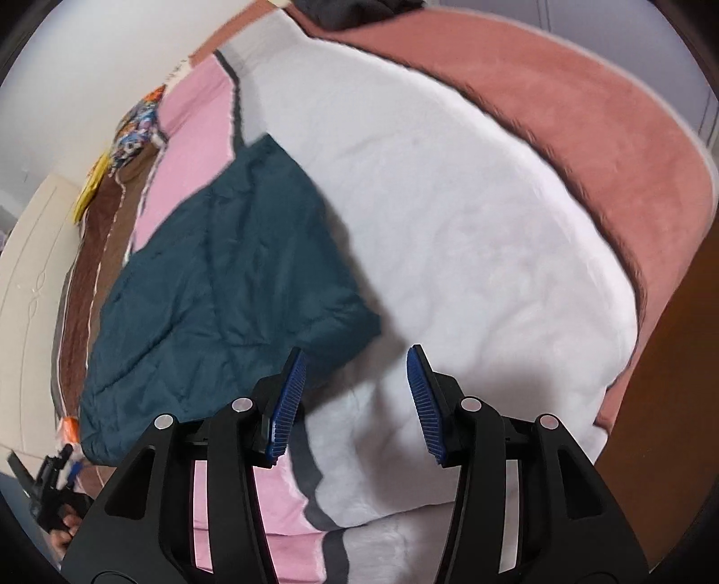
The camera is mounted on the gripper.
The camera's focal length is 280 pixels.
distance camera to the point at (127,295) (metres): 0.262
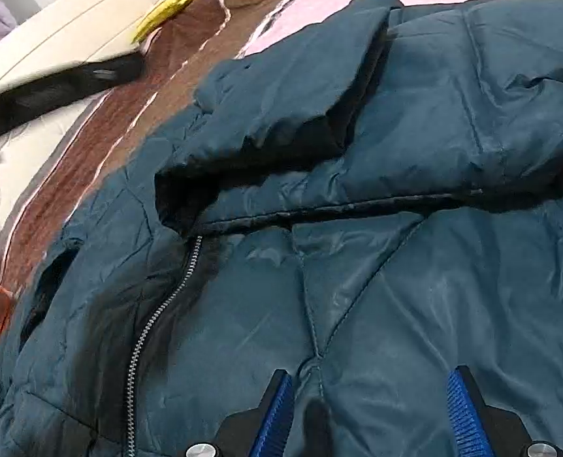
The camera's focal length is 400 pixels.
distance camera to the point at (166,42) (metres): 1.321
